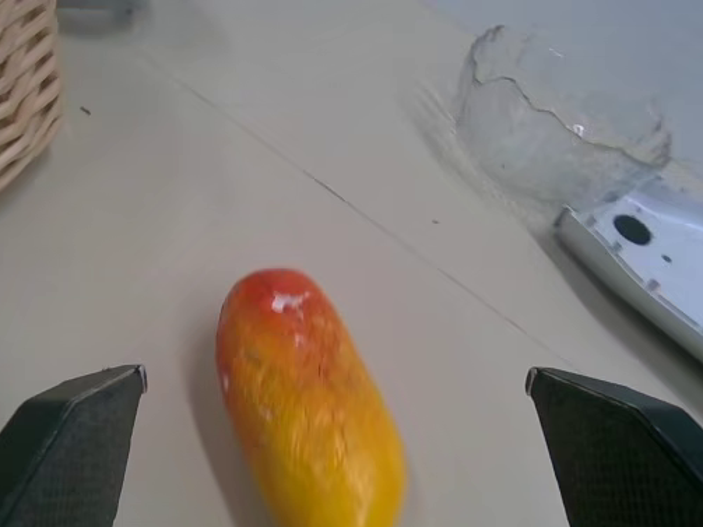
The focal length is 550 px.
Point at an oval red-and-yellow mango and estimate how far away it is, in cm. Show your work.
Location: (310, 418)
Edges: (244, 454), (378, 387)
Apparent size = √((378 − 244)² + (454 − 387)²) = 150 px
Real size ≈ 5.4 cm
Depth = focal length × real size / apparent size = 550 × 5.4 / 150 = 19.8 cm
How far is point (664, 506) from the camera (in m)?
0.065
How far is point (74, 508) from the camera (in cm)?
7.1
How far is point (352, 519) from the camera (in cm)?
17.2
